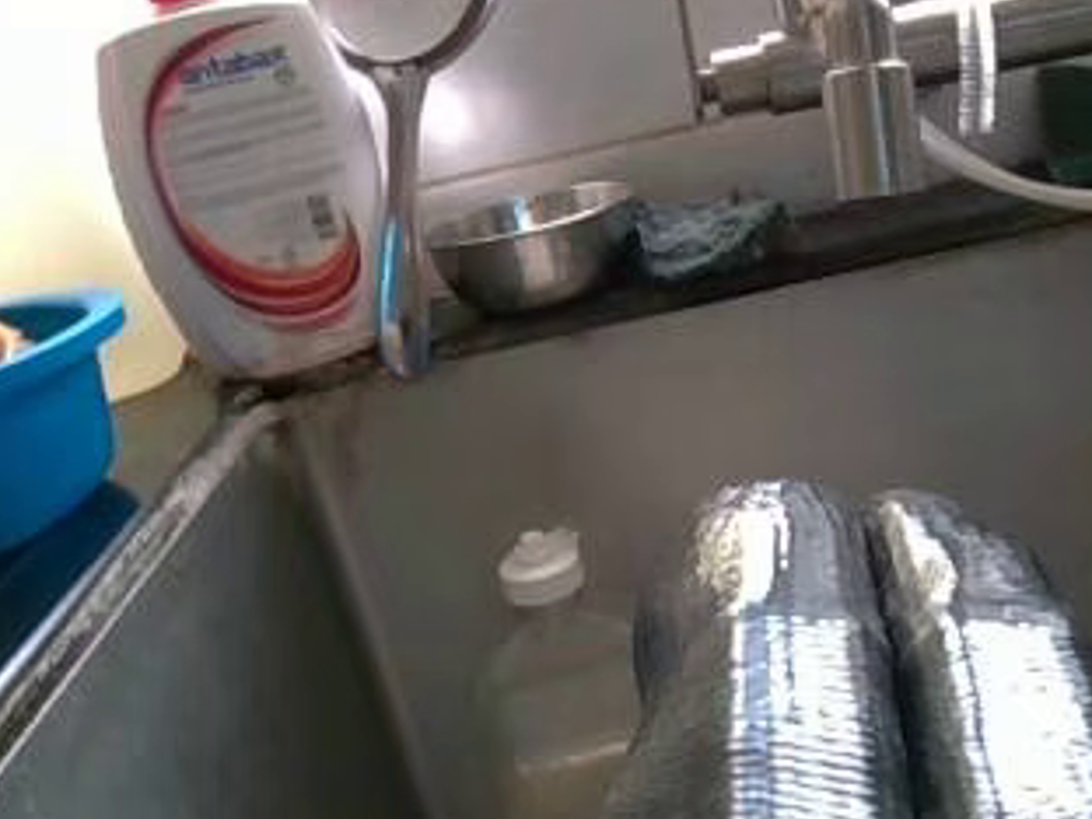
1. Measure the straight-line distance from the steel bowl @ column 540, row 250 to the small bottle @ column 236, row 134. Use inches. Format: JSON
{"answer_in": 4.5}
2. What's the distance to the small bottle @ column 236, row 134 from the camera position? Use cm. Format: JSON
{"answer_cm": 49.9}
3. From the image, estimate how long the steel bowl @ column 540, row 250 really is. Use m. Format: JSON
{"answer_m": 0.074}
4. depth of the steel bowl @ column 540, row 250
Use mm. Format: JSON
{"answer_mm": 523}
